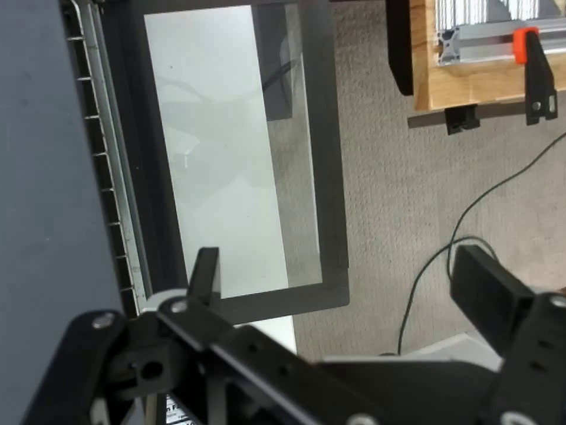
**How far is the surface at (196, 105) from where the picture was taken? [mm] Number only.**
349

**Depth to the surface at (140, 171), please. [mm] Number only.**
347

**Depth difference? the surface at (59, 294) vs. the surface at (514, 282). [mm] Number only.**
45

**How far does the camera sit from the surface at (484, 198)? [mm] Number only.**
1562

**How far does the surface at (355, 280) lie from the point of view of this shot? [mm] Number only.**
1423

